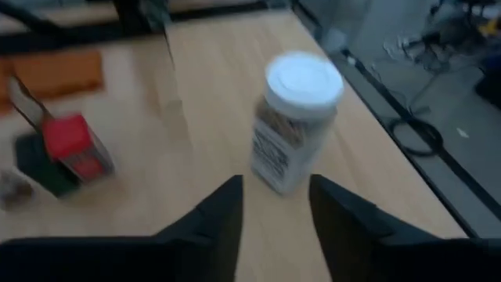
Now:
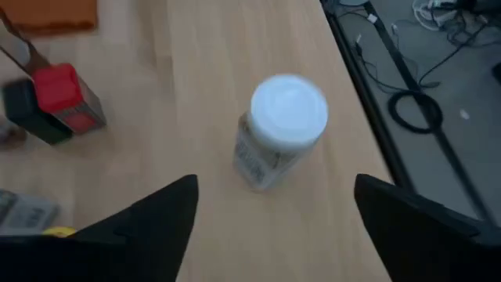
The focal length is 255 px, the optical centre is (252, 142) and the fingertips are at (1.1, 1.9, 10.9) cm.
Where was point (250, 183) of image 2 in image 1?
[272, 186]
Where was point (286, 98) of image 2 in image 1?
[298, 70]
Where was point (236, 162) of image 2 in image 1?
[254, 165]
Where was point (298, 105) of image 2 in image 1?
[311, 74]
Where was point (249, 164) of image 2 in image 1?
[269, 155]
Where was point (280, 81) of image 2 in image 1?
[290, 58]
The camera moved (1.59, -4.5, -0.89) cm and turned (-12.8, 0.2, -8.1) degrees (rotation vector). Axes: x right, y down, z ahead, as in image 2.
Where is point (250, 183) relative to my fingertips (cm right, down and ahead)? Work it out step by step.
Same point in image 1: (272, 186)
Lens distortion: small
Corrected for the turn = (272, 186) rotated by (12.8, -0.2, 8.1) degrees = (269, 131)
Shift in y = 131 - 183 = -52 px
Pixels from centre = 131 - 142 = -11 px
Depth = (focal length × move down - pixels from centre × move ahead) / shift = (255 × (-4.5) - (-11) × (-0.89)) / (-52) = (-1147.5 - 9.79) / (-52) = -1157.29 / (-52) = 22.3 cm
Right of the camera = (x - centre x) × depth / focal length = (250 - 252) × 22.3 / 255 = -0.2 cm
Down from the camera = (y - centre y) × depth / focal length = (183 - 142) × 22.3 / 255 = 3.6 cm
Offset = (right, down, depth) - fingertips = (-0.2, 3.6, 22.3) - (1.1, 1.9, 10.9) = (-1.3, 1.7, 11.4) cm
Between the fingers? no
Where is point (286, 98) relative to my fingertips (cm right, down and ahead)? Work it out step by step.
Same point in image 1: (298, 70)
Lens distortion: small
Corrected for the turn = (298, 70) rotated by (12.8, -0.2, 8.1) degrees = (316, 12)
Shift in y = 12 - 98 = -86 px
Pixels from centre = 12 - 142 = -130 px
Depth = (focal length × move down - pixels from centre × move ahead) / shift = (255 × (-4.5) - (-130) × (-0.89)) / (-86) = (-1147.5 - 115.7) / (-86) = -1263.2 / (-86) = 14.7 cm
Right of the camera = (x - centre x) × depth / focal length = (286 - 252) × 14.7 / 255 = 2.0 cm
Down from the camera = (y - centre y) × depth / focal length = (98 - 142) × 14.7 / 255 = -2.5 cm
Offset = (right, down, depth) - fingertips = (2.0, -2.5, 14.7) - (1.1, 1.9, 10.9) = (0.9, -4.4, 3.8) cm
Between the fingers? no
